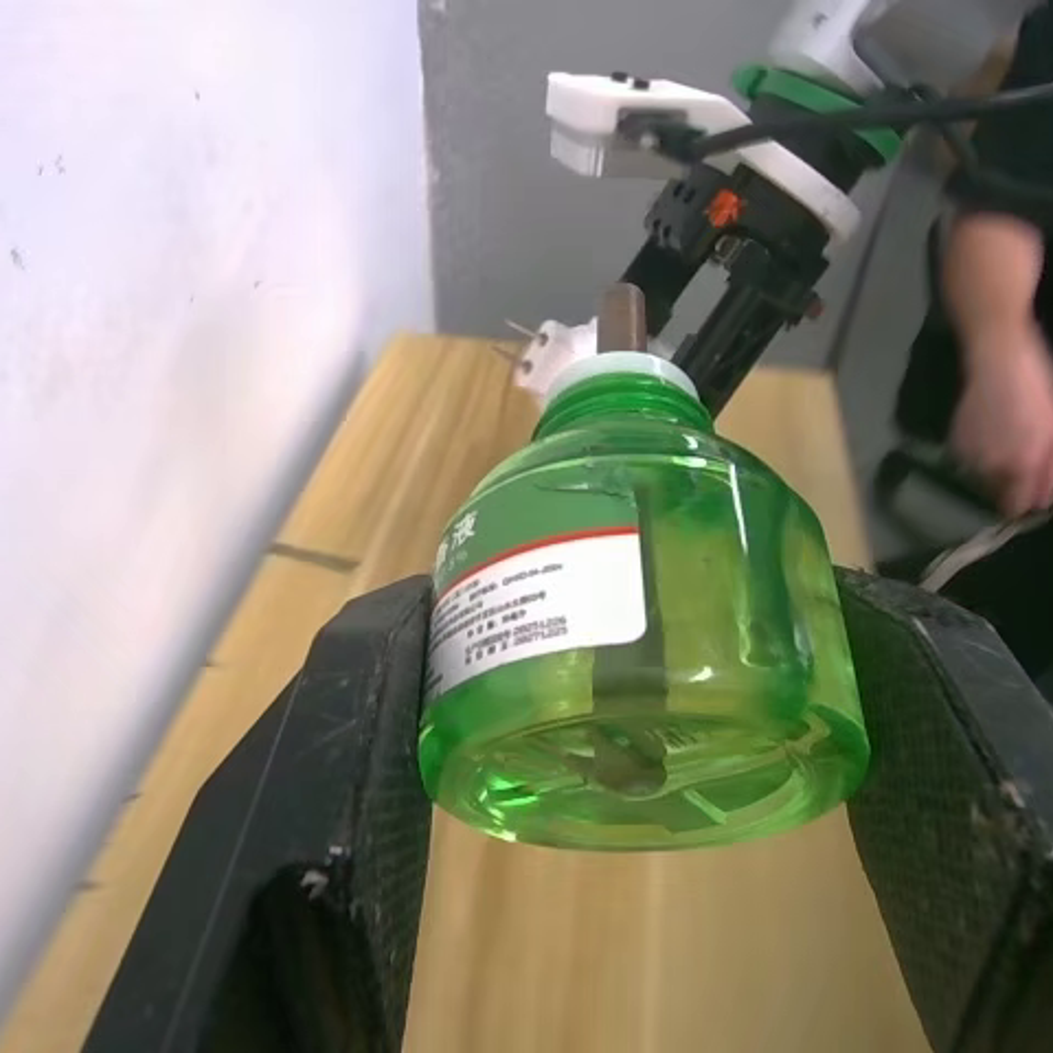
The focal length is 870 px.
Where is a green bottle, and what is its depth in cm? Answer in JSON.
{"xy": [641, 674], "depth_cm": 6.8}
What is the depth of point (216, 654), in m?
0.371
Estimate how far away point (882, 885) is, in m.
0.079
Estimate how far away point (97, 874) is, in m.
0.295
